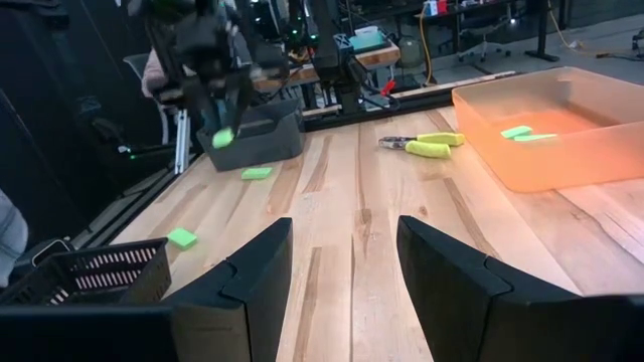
### Which way should the end effector shift to line up with the green block @ 182,237, left or right?
left

### Wrist camera view: which way, up or down, to aim the gripper at the green block @ 182,237?
down

### My fingers vs the dark basket @ 117,273: how far apart, left to right? A rough figure will do.
10 inches left

